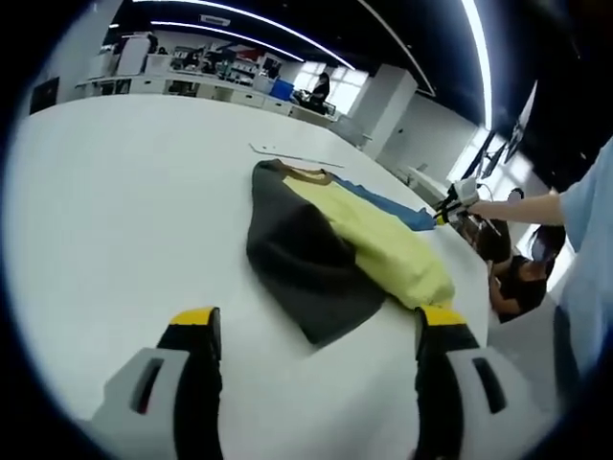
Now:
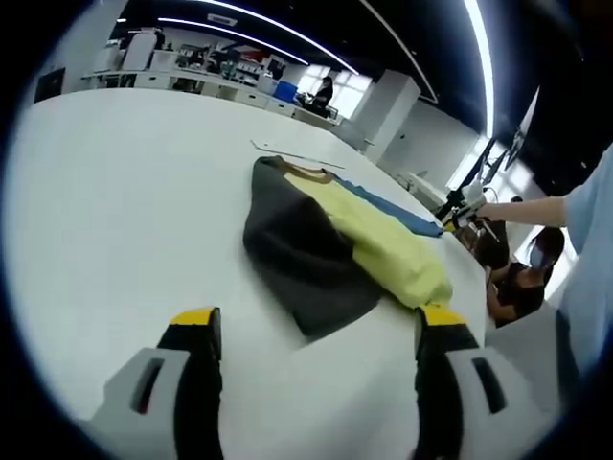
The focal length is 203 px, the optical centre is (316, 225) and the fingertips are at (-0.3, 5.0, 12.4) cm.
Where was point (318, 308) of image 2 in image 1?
[323, 315]
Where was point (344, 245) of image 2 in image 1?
[346, 252]
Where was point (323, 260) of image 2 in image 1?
[325, 267]
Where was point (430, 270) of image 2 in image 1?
[432, 272]
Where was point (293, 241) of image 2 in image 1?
[295, 251]
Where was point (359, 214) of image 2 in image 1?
[360, 216]
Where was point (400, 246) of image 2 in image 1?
[402, 248]
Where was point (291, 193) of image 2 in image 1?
[292, 199]
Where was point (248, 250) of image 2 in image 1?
[251, 261]
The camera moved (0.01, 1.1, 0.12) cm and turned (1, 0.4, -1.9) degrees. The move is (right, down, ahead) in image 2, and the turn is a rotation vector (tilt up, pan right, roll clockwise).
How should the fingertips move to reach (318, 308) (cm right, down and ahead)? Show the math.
Same point in image 1: (323, 315)
Lens distortion: too large to triangulate
Estimated depth ≈ 15.2 cm
Right of the camera ≈ 0.2 cm
Down from the camera ≈ 6.6 cm
From the fingertips = (right, down, depth) - fingertips = (0.2, 6.6, 15.2) - (-0.3, 5.0, 12.4) = (0.5, 1.6, 2.8) cm
Would the fingertips close on that exact spot? no
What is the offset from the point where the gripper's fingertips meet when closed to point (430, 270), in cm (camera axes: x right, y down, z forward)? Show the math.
Same point in image 1: (432, 272)
Lens distortion: too large to triangulate
Estimated depth ≈ 22.2 cm
Right of the camera ≈ 14.5 cm
Down from the camera ≈ 5.7 cm
From the fingertips = (right, down, depth) - fingertips = (14.5, 5.7, 22.2) - (-0.3, 5.0, 12.4) = (14.8, 0.7, 9.8) cm
Would the fingertips close on that exact spot? no
